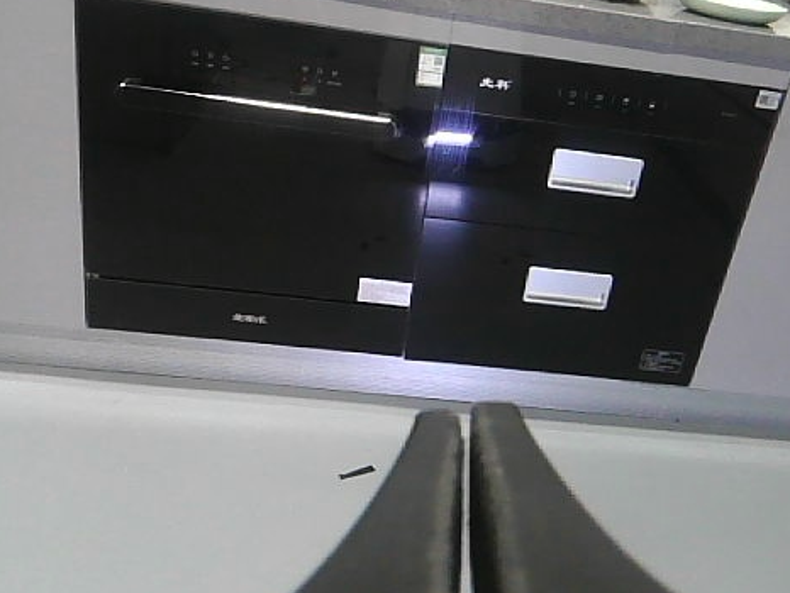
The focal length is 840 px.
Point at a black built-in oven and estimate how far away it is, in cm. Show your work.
Position in the image: (300, 185)
Edges: (82, 158), (731, 249)
Size in the image = sqrt((731 - 82)^2 + (249 - 158)^2) = 655 px
True size ≈ 115.2 cm
Distance from the camera = focal length * true size / size in the image = 840 * 115.2 / 655 = 147.7 cm
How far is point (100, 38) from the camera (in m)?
1.320
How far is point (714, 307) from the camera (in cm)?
163.1
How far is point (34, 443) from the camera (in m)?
1.401
